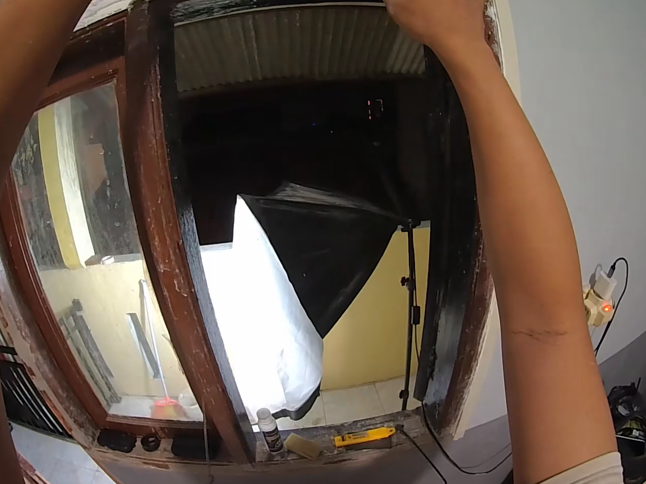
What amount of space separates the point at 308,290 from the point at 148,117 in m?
0.561

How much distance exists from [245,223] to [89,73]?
1.459 ft

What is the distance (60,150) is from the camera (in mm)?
1639

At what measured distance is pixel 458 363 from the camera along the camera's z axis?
47.3 centimetres

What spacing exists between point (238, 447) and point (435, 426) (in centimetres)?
39.8

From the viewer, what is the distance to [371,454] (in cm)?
53.9

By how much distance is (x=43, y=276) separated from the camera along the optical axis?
1428 millimetres

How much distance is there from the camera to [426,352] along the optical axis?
0.605m

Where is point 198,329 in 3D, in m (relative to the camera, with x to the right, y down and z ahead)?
(-0.168, 0.120, 0.393)

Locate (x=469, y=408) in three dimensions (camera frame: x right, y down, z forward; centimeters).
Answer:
(29.7, 33.6, 52.2)

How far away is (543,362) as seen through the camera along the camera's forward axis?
0.617ft

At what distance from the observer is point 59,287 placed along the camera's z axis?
154.8 cm

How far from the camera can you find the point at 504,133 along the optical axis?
8.50 inches

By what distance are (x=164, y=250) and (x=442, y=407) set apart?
0.558 m

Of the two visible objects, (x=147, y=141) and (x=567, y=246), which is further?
(x=147, y=141)

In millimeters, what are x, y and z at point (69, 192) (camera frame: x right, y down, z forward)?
(-1672, -323, 1570)

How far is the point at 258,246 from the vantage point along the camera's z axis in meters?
0.671

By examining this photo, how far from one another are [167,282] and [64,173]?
212.6 centimetres

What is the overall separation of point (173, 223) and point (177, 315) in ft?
0.419
